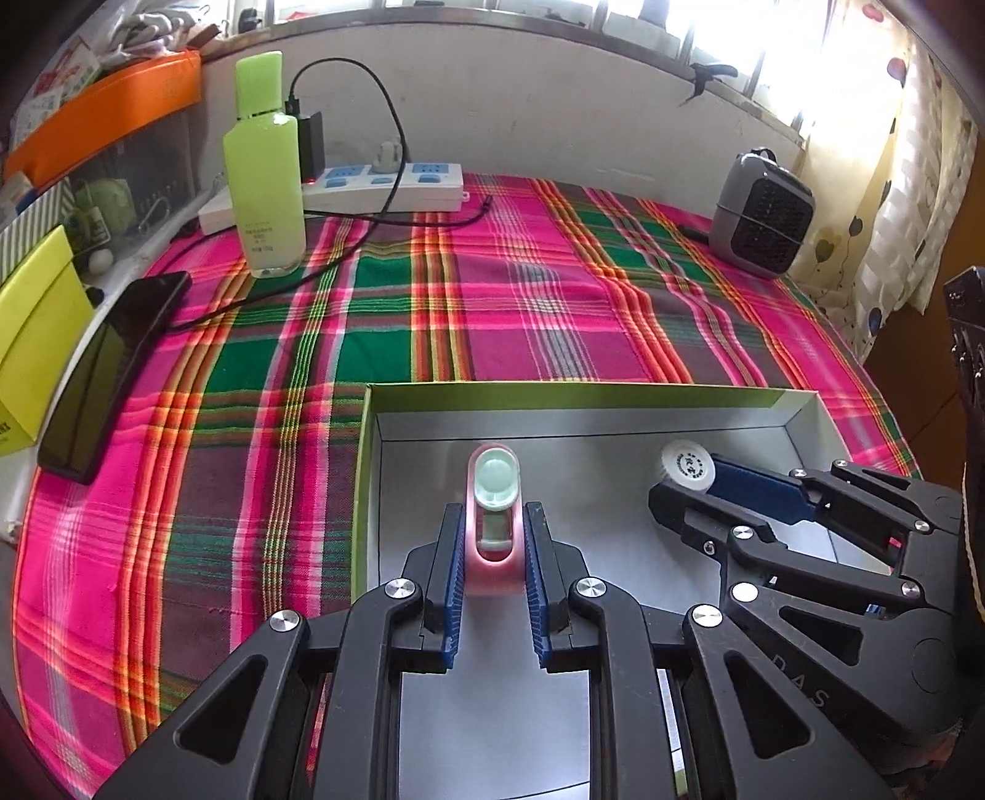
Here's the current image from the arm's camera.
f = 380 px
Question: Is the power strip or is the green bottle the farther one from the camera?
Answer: power strip

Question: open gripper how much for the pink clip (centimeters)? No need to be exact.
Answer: 2

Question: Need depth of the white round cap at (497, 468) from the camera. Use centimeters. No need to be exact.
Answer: 12

